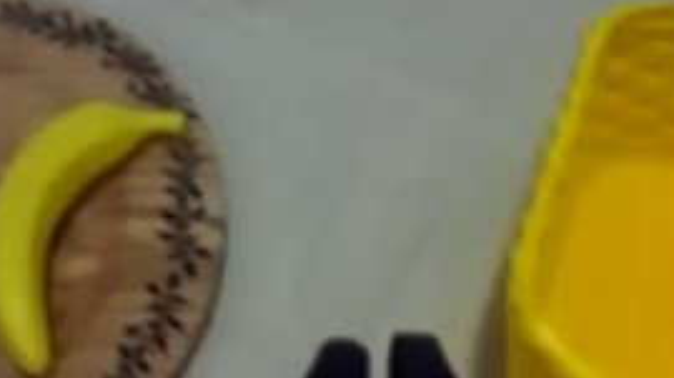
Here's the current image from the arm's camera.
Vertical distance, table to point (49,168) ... 3.7 cm
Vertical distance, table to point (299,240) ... 0.0 cm
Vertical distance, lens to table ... 40.5 cm
